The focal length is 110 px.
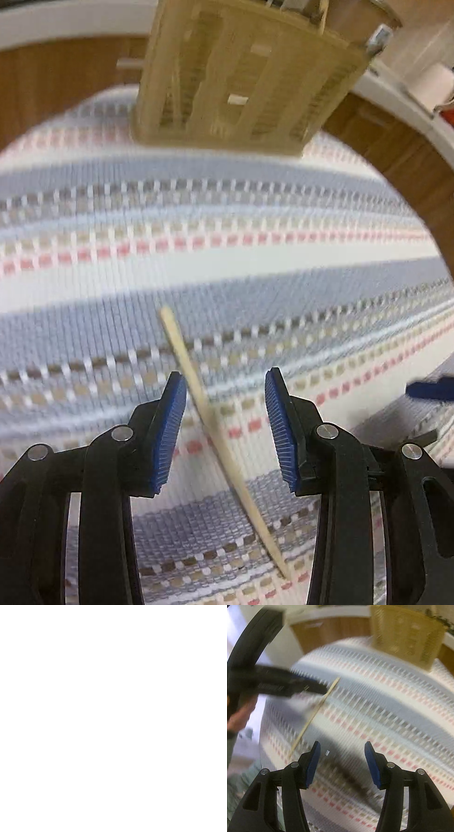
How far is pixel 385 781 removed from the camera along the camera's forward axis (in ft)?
0.211

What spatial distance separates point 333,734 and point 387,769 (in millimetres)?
124

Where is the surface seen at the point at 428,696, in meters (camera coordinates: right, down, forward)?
(0.191, -0.048, 0.171)

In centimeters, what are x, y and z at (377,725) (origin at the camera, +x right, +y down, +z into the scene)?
(6.3, 1.2, 17.5)

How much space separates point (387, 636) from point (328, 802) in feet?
1.235

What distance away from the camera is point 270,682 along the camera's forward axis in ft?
0.277

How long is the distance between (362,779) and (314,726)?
0.128 metres

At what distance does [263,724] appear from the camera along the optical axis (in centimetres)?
23.5

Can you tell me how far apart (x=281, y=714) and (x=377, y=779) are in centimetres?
24.2

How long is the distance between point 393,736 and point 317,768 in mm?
140

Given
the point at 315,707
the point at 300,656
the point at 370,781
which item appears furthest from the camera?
the point at 300,656

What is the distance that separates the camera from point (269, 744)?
20.7cm

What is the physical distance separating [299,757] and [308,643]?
74.8 cm

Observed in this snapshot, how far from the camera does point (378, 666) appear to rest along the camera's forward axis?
22.8cm

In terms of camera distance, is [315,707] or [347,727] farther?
[315,707]

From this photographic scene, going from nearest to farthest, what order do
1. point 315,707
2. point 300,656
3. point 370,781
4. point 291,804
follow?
point 291,804 < point 370,781 < point 315,707 < point 300,656

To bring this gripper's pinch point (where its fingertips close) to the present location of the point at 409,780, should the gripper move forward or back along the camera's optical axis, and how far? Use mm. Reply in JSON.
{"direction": "back", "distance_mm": 68}

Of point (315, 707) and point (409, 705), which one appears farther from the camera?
point (315, 707)

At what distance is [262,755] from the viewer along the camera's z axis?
201mm

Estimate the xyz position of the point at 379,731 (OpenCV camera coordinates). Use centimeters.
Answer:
(6.4, 2.2, 17.1)

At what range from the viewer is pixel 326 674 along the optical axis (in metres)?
0.249

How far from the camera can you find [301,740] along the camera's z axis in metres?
0.193

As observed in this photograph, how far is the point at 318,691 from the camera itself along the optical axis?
6.31 inches

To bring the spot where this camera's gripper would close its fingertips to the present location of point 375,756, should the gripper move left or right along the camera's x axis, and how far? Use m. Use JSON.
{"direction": "right", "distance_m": 0.028}

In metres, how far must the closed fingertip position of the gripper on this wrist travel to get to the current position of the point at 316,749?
0.038

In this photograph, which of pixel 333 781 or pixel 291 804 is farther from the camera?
pixel 333 781

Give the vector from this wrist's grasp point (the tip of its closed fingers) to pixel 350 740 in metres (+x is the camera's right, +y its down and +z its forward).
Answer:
(0.012, 0.000, 0.046)
